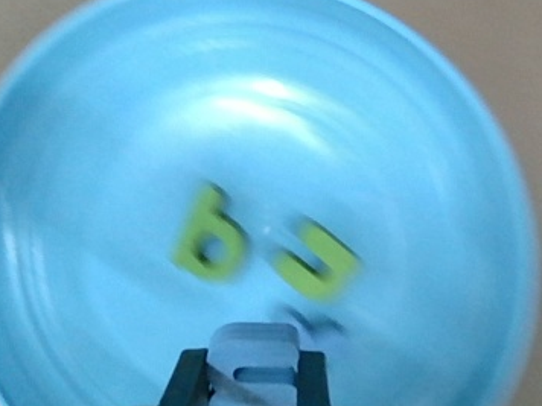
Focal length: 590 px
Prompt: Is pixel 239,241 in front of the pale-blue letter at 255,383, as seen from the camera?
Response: no

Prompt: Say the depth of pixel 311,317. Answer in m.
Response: 0.221 metres

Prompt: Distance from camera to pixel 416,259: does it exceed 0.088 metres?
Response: yes

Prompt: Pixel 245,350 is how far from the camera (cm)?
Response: 14.8 centimetres

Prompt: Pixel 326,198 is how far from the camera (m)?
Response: 0.211 metres

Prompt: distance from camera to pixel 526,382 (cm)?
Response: 22.3 centimetres

